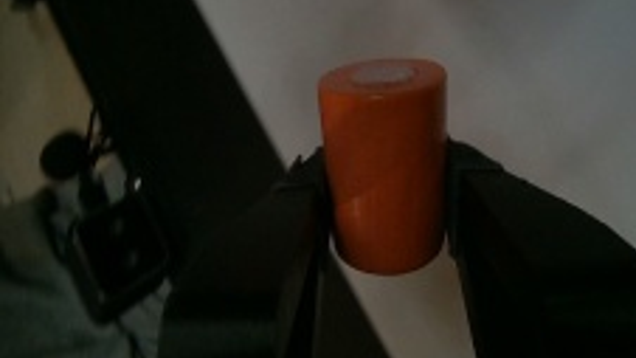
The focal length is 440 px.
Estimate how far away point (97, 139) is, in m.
0.294
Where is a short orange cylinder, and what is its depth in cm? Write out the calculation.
Pixel: (384, 162)
Opposite edges: (327, 167), (443, 167)
Size in pixels = 443 - 327 = 116 px
Physical size: about 2.8 cm
Depth = focal length * physical size / size in pixels = 440 * 2.8 / 116 = 10.6 cm
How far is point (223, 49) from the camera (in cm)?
24.1
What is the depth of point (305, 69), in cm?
21.9
